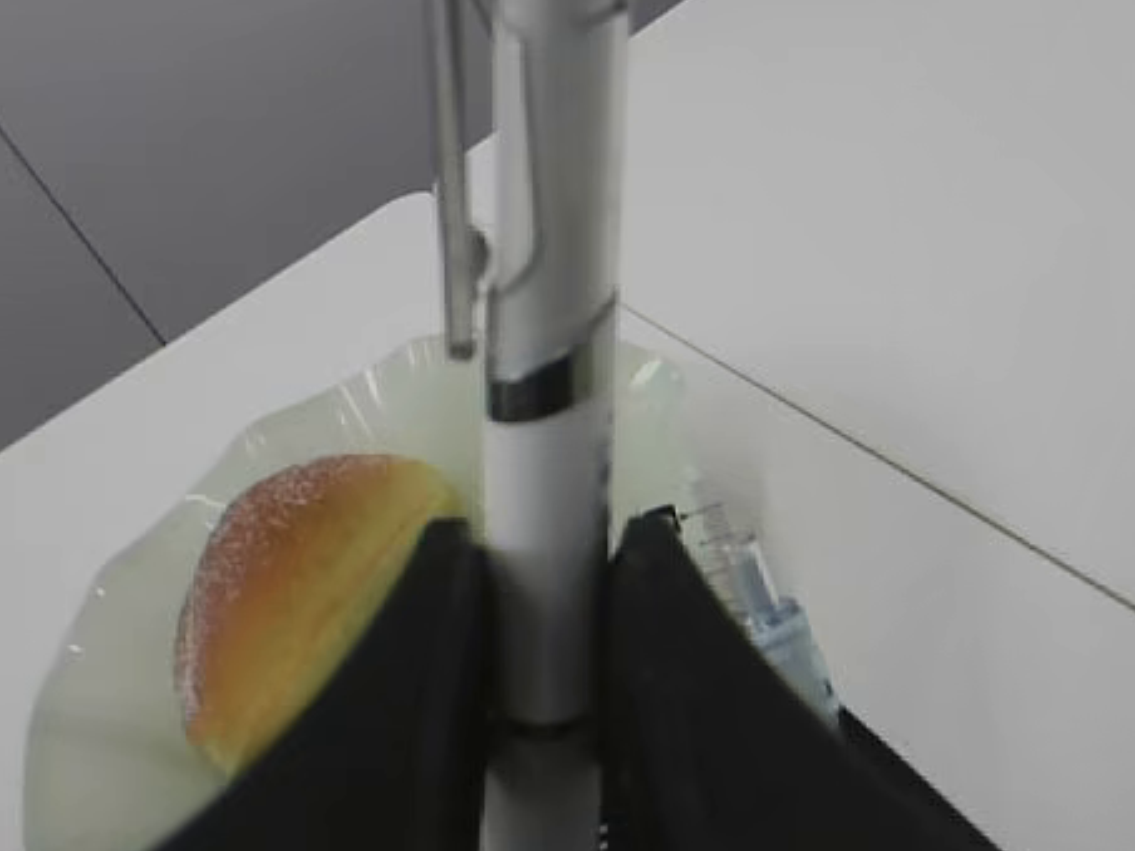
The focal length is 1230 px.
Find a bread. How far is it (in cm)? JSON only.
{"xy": [310, 551], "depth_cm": 37.8}
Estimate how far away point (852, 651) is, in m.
0.330
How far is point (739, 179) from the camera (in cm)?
57.8
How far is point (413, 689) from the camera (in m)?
0.086
